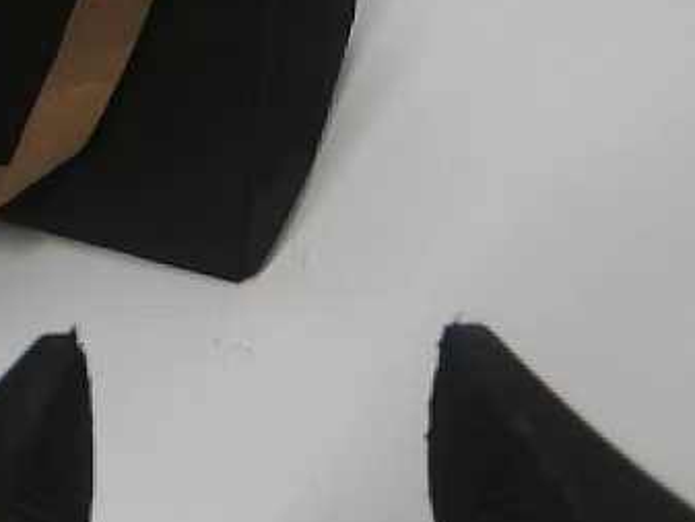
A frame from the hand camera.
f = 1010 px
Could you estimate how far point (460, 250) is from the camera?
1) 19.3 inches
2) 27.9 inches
1)

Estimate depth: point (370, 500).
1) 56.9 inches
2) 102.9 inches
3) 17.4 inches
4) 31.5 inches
3)

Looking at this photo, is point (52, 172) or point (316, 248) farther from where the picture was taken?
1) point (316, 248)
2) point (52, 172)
1)

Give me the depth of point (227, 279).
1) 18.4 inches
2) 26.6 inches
1)

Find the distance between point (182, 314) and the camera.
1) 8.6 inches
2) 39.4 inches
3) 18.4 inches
3)

